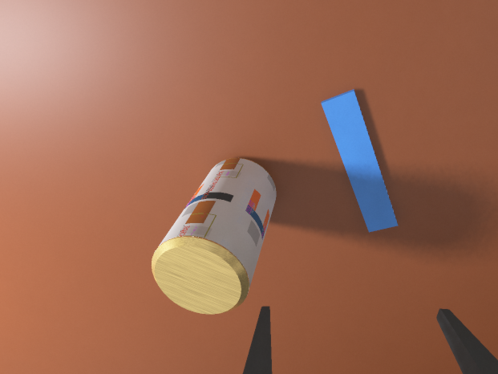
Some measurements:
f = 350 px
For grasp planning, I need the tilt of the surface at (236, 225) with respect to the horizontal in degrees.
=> about 90 deg
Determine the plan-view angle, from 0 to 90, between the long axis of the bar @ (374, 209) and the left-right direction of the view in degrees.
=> about 64 deg
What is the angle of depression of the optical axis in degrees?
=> about 58 deg
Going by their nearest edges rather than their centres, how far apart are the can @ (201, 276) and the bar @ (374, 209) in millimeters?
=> about 62 mm
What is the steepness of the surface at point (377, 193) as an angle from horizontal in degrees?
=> about 0 deg
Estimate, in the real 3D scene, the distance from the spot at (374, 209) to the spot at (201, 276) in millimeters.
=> about 165 mm
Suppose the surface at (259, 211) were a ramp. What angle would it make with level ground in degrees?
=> about 90 deg
